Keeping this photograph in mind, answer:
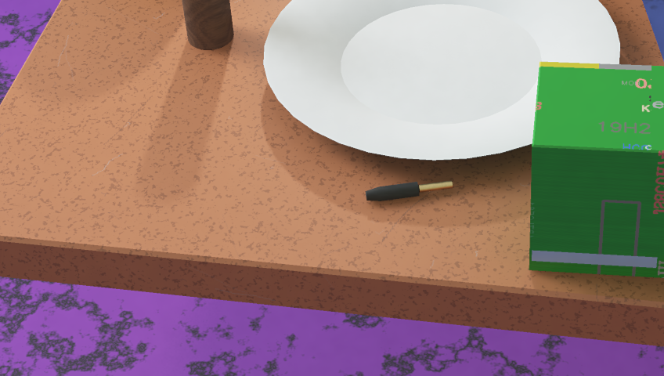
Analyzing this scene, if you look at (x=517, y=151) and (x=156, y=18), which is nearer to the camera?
(x=517, y=151)

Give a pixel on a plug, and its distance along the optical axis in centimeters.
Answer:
[404, 190], 80.0 centimeters

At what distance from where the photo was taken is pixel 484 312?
30.11 inches

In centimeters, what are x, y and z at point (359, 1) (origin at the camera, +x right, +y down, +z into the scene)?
(1.6, -10.8, 92.2)

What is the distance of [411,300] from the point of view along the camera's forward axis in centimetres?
77.0

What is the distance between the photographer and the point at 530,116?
83.0 centimetres

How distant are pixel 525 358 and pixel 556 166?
1.05 meters

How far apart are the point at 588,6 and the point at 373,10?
0.12m

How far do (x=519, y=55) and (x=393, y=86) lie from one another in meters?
0.07

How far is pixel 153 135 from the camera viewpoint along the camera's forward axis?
85.7 centimetres

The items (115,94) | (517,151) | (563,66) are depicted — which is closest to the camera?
(563,66)

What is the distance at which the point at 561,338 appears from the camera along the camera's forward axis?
176.1 centimetres

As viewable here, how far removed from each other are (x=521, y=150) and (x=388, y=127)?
7.0 cm

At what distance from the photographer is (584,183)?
2.355ft

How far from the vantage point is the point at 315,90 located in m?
0.86

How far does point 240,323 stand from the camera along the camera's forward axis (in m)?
1.81

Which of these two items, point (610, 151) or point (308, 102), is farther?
point (308, 102)

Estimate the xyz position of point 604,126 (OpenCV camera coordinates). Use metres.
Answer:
(0.122, -0.028, 0.715)
